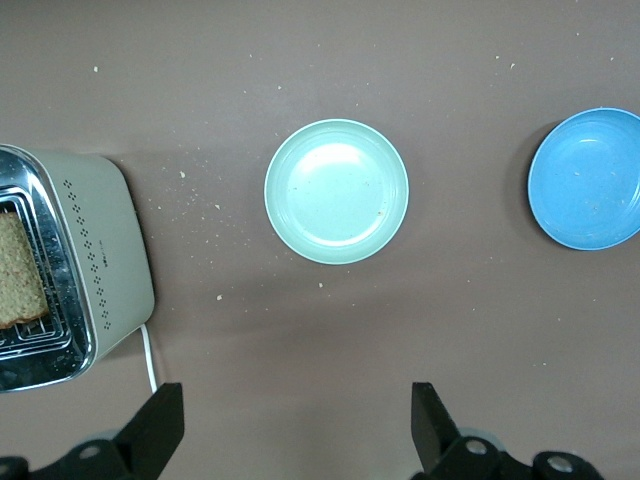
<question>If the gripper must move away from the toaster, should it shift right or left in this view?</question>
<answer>Right</answer>
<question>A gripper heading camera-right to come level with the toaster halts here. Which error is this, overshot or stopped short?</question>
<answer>Overshot</answer>
